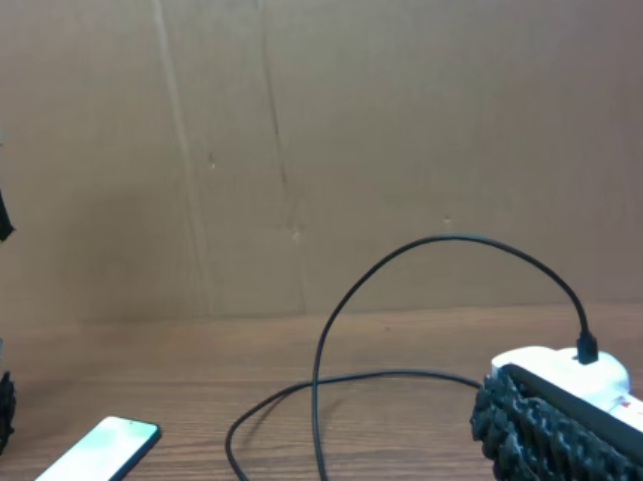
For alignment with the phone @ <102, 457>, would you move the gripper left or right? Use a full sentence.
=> With respect to the fingers, the phone @ <102, 457> is located on the left.
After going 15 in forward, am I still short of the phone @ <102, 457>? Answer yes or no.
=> no
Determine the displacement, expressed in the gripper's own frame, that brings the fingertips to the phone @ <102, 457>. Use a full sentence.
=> Measured from the fingertips in the tool frame, the phone @ <102, 457> lies 5.6 in to the left, 12.6 in down and 9.3 in forward.
